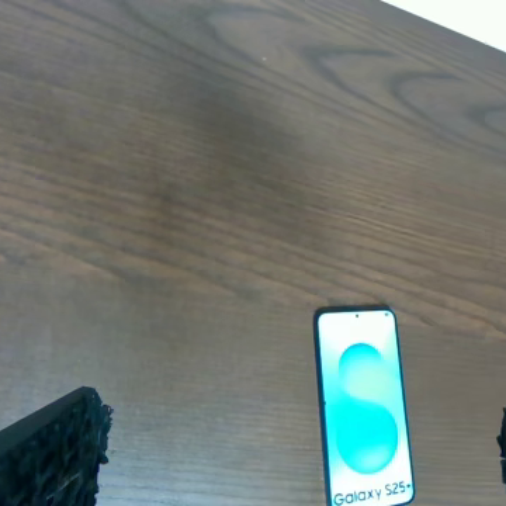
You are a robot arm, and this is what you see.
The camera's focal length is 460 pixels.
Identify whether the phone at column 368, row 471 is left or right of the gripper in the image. right
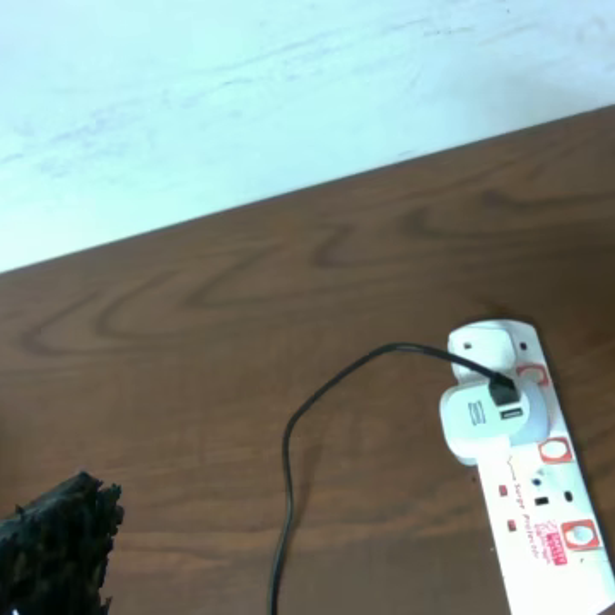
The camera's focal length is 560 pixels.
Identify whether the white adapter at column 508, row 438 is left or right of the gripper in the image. right
